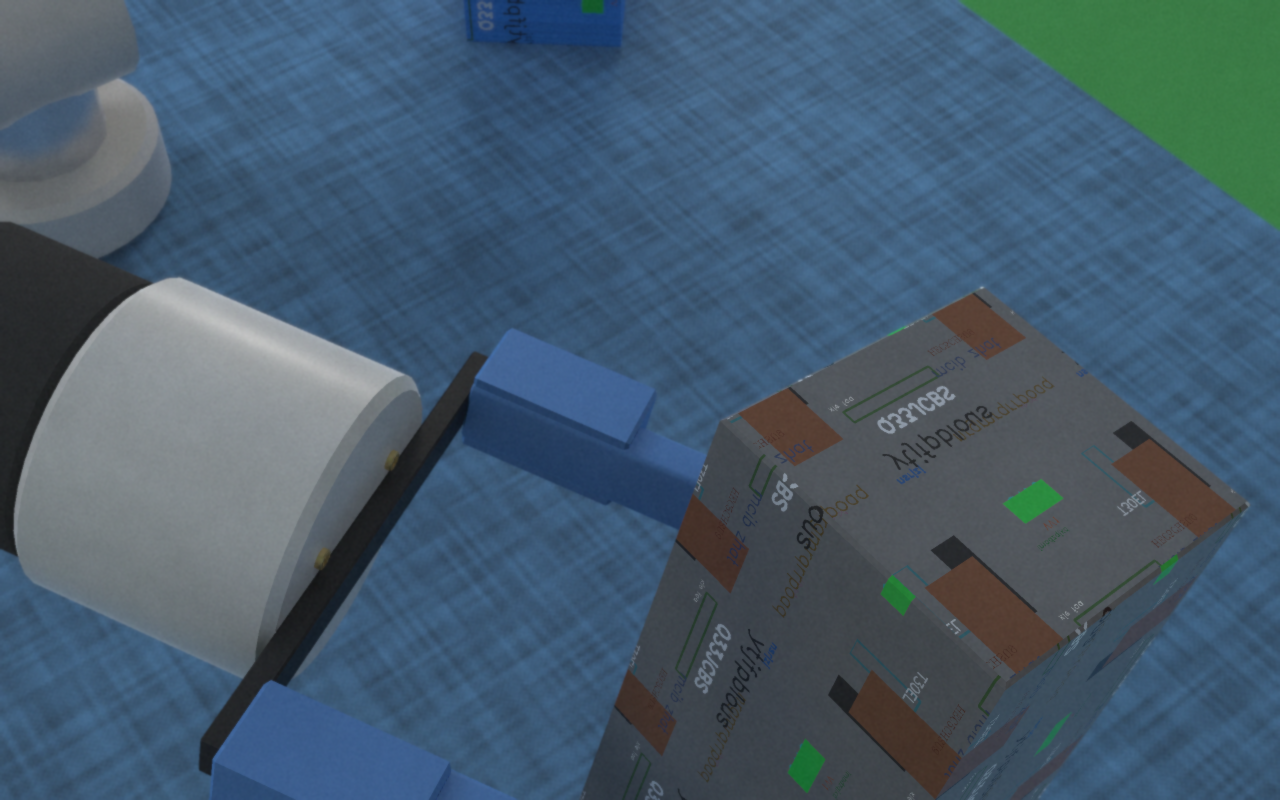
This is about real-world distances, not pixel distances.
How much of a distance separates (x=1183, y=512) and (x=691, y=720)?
0.343ft

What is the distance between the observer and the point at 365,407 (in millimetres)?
361

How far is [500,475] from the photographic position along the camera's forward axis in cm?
64.0

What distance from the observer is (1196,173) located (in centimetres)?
74.9

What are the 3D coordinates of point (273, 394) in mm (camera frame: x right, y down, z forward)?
(-78, -1, 358)

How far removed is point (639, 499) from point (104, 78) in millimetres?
369

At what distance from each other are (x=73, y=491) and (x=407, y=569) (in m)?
0.266

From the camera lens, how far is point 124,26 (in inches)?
25.88

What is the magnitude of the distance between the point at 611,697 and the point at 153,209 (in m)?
0.304

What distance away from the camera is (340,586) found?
36.8 cm

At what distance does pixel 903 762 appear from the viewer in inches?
11.64

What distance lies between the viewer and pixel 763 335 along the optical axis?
0.686 m

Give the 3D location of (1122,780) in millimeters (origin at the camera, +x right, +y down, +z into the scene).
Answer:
(161, 127, 561)

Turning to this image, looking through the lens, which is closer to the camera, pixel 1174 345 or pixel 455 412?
pixel 455 412

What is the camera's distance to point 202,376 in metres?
0.357

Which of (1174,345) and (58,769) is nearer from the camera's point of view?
(58,769)

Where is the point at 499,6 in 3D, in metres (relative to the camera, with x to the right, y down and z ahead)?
(-0.066, -0.184, 0.787)

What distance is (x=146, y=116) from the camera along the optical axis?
2.353 ft

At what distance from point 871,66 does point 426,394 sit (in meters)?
0.280

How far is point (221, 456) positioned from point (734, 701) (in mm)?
118

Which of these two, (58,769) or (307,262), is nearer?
(58,769)

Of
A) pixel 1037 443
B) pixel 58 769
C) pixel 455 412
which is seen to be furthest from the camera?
pixel 58 769

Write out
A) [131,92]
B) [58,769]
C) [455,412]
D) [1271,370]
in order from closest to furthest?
[455,412] → [58,769] → [1271,370] → [131,92]
